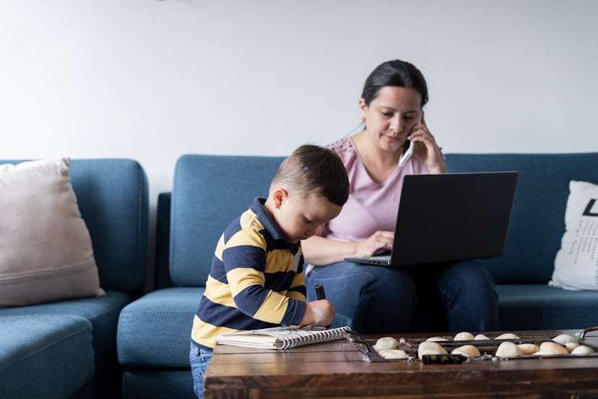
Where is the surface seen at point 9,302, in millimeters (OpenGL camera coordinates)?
(-869, -308, -1955)

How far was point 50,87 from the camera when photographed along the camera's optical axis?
2592 mm

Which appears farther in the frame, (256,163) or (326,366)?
(256,163)

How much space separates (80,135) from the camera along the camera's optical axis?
2.61 metres

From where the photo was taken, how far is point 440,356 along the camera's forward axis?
1.04m

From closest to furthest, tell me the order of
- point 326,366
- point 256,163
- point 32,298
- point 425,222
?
point 326,366 < point 425,222 < point 32,298 < point 256,163

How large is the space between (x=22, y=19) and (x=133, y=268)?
1.10 metres

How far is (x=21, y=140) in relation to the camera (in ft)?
8.48

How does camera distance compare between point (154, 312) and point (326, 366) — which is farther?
point (154, 312)

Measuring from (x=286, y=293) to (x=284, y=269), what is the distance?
7 cm

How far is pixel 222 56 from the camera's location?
2641mm

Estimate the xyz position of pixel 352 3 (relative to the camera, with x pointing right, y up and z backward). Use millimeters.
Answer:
(221, 806, -2682)

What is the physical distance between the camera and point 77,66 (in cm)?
260

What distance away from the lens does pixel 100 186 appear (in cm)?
235

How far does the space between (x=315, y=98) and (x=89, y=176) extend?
94 centimetres

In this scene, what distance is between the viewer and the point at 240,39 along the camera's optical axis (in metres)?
2.65

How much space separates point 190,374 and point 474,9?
1.87m

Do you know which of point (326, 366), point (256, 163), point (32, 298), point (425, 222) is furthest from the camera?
point (256, 163)

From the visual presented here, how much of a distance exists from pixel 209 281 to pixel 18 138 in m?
1.48

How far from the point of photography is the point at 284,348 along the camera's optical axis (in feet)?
3.87

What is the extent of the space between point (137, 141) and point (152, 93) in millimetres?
201

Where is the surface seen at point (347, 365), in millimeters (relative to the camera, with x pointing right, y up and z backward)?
(77, -263, -1037)

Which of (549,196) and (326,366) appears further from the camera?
(549,196)
